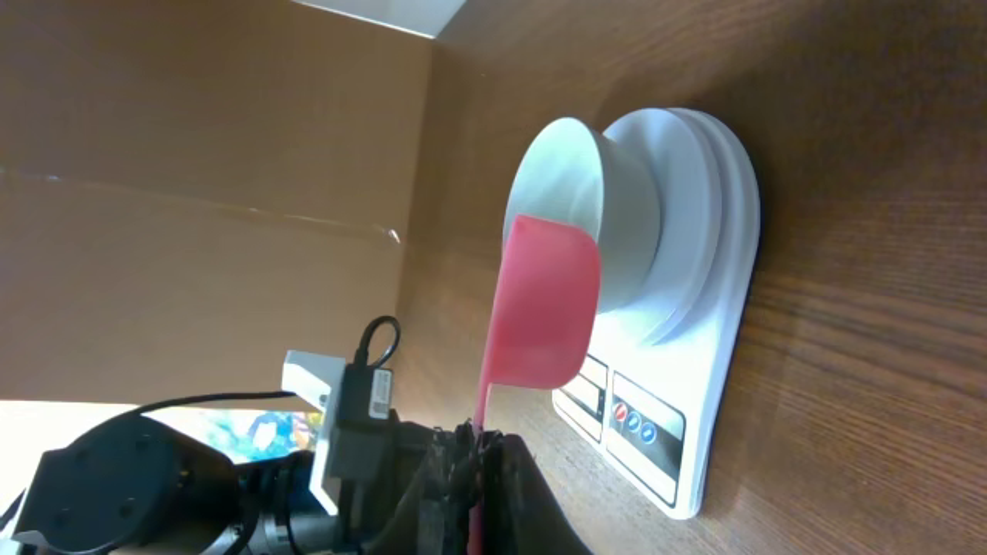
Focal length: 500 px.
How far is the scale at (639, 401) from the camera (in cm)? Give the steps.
True size ≈ 21.7 cm
Edges: (624, 475), (695, 112)
Size in the image = √((695 - 624)² + (475 - 112)²) = 370 px
Depth = focal length · true size / size in the image = 500 · 21.7 / 370 = 29.3 cm
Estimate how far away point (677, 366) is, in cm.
26.5
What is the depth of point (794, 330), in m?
0.230
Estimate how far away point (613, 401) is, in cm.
32.1
